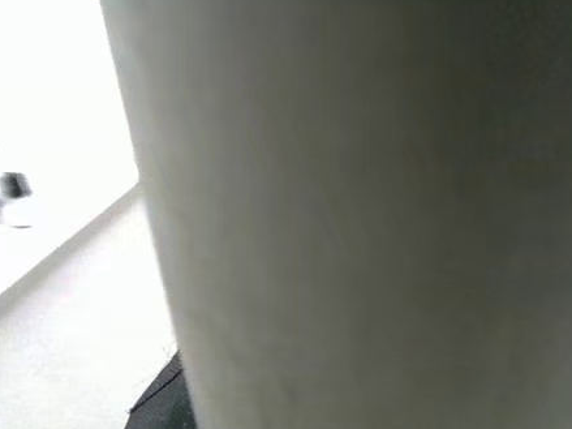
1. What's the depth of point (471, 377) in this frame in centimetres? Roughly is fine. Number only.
5
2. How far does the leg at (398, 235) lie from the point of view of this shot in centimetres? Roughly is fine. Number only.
5
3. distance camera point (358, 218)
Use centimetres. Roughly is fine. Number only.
5
